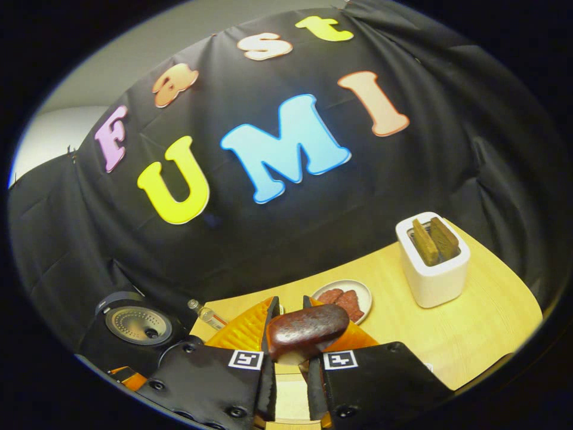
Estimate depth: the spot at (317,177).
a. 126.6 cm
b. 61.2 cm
b.

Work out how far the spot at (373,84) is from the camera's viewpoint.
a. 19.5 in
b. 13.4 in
a.

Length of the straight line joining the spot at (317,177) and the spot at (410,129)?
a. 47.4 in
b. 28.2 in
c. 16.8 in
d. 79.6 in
c.

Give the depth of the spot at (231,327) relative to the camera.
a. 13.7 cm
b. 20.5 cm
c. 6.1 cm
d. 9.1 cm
d.

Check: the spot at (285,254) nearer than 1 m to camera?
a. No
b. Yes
b.

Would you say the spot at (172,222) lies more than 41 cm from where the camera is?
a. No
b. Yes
b.

